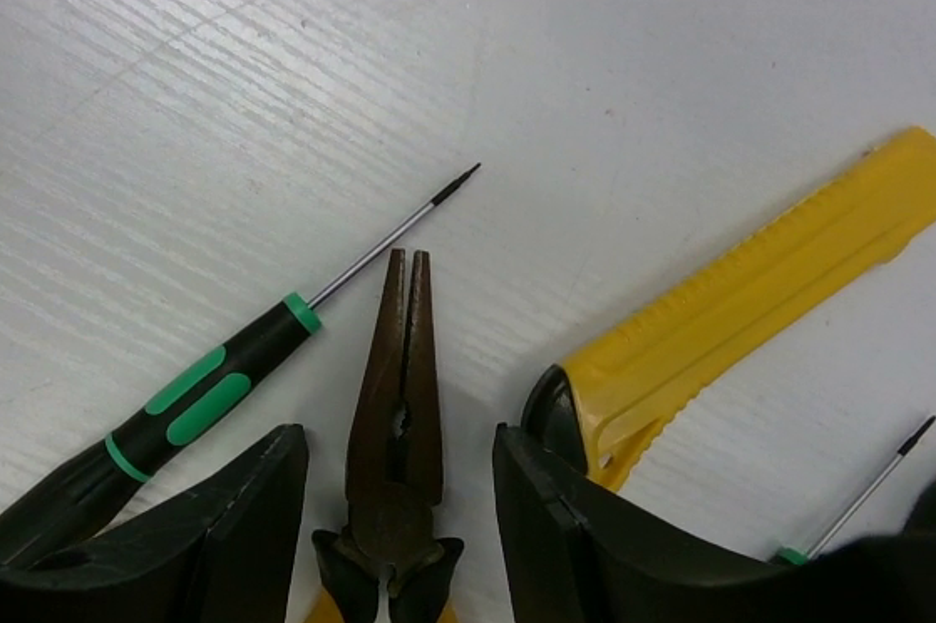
When a scanner sweeps this picture from top to bottom, does it reach the yellow utility knife at (754,292) later than the black-green screwdriver at (198,397)? no
If this image were mirrored left-to-right, would the black-green screwdriver at (198,397) then be to the left or right of the yellow utility knife at (754,292)? right
If I'm looking into the lens and want the yellow utility knife at (754,292) moved next to the black-green screwdriver at (198,397), do I move it to my right or left? right
If the photo were flipped upside down, which of the black-green screwdriver at (198,397) or the yellow utility knife at (754,292) would end up nearer the bottom edge? the yellow utility knife
